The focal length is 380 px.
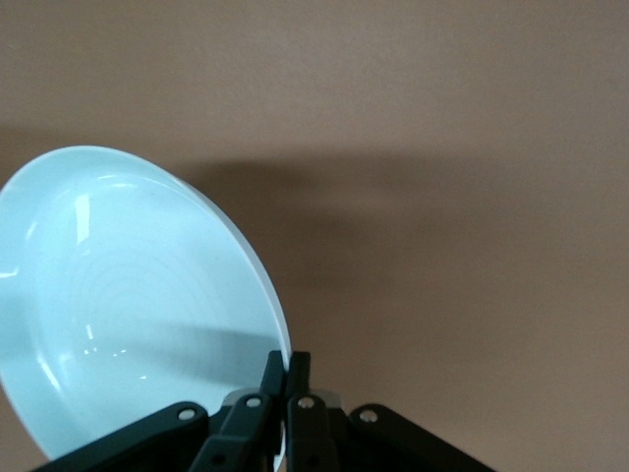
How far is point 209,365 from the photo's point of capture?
0.189m

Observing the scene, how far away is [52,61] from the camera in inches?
11.89

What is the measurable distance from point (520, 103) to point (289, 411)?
0.302m

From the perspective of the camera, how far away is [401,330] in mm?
372

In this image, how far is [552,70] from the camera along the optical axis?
295mm

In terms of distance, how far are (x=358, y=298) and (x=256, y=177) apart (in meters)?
0.147

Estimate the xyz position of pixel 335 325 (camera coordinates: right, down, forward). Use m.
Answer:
(0.018, 0.086, 0.372)

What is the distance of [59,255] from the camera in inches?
7.67

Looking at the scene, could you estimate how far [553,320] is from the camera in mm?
364

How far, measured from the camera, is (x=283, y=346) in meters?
0.149

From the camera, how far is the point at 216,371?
0.188 metres

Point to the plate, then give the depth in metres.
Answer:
(129,315), 0.196 metres

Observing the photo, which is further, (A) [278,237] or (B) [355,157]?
(A) [278,237]

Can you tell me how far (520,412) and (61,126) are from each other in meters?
0.521

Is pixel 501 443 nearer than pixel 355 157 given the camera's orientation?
No

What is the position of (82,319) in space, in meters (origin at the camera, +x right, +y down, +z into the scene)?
(-0.126, 0.044, 0.203)

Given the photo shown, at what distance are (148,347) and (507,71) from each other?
31.9cm

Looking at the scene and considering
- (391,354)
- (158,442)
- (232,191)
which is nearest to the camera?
(158,442)
